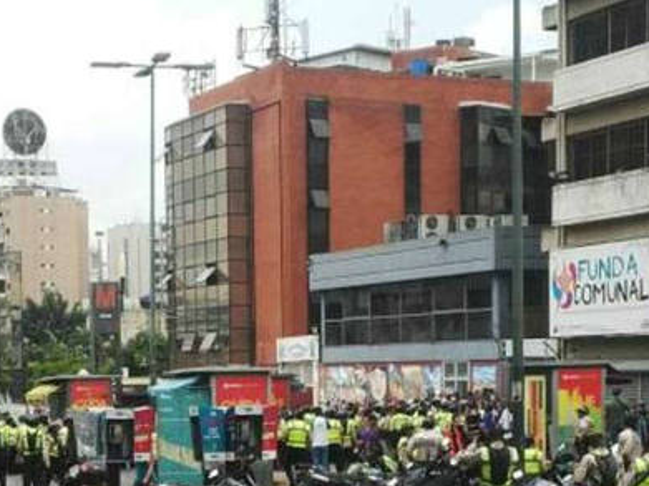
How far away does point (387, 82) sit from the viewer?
2576 inches

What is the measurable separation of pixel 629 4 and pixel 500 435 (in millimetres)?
20228

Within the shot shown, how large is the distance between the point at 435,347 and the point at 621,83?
1437 cm

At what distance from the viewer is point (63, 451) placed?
81.6 feet

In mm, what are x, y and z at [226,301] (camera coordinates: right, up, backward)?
(-5049, -2996, -65571)

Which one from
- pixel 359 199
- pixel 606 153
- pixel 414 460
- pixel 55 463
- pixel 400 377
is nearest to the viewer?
pixel 414 460

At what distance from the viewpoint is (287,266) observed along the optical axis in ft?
206

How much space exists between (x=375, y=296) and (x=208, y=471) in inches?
1263

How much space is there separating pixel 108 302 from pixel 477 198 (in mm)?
21256

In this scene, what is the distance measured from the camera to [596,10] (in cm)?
3929

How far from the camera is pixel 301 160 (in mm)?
62916

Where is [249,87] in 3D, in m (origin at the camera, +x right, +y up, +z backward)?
(-3.80, 7.87, -64.66)

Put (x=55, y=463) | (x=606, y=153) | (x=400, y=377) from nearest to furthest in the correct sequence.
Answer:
(x=55, y=463)
(x=606, y=153)
(x=400, y=377)

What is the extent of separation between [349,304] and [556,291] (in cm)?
1574

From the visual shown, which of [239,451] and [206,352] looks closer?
[239,451]

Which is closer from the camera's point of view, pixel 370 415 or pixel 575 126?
pixel 370 415

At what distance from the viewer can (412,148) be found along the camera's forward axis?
217 ft

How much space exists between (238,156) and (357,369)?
18.1 meters

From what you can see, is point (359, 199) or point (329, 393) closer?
point (329, 393)

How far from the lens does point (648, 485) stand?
45.8ft

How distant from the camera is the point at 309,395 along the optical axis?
4502 cm

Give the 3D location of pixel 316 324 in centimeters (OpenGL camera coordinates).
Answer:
(-42, -393, -6180)

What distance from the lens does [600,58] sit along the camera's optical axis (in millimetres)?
38688
